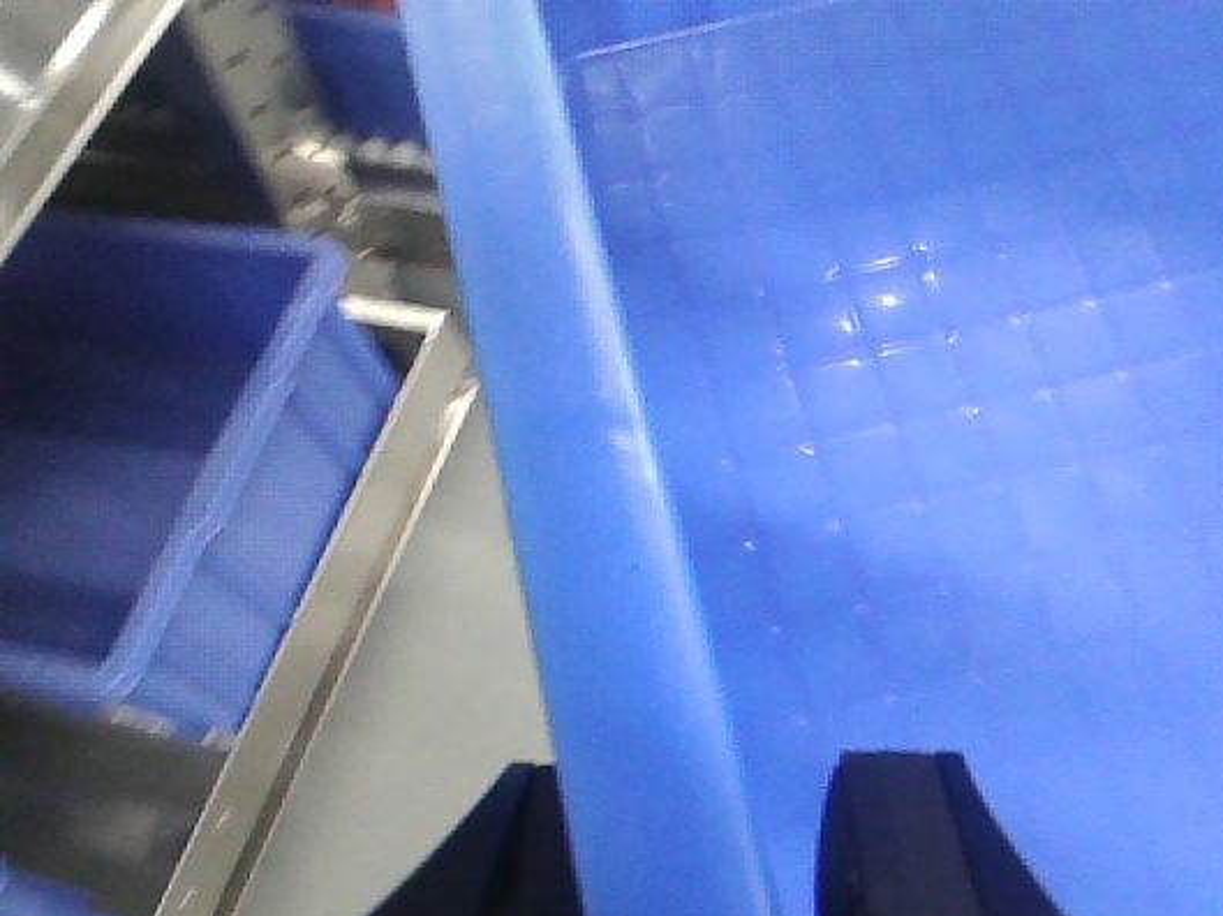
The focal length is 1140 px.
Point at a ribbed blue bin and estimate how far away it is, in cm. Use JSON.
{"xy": [193, 394], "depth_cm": 105.9}
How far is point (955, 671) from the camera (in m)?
0.259
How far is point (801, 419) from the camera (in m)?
0.282
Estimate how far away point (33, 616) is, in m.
0.987
